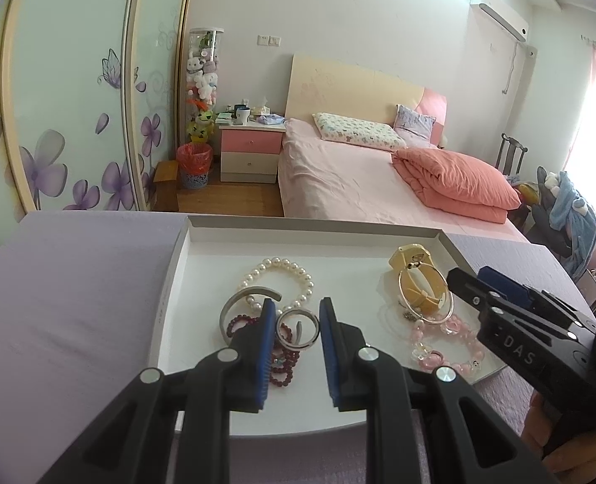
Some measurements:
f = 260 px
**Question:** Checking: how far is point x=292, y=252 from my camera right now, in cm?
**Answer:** 28.0 cm.

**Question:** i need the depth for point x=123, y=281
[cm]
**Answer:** Roughly 21.1 cm.

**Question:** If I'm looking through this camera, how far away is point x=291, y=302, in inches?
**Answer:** Somewhere near 8.9 in.

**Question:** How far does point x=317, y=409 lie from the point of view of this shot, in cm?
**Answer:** 15.6 cm from the camera.

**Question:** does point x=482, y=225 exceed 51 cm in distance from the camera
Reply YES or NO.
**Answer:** YES

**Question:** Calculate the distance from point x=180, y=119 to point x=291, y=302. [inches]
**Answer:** ~81.8 in

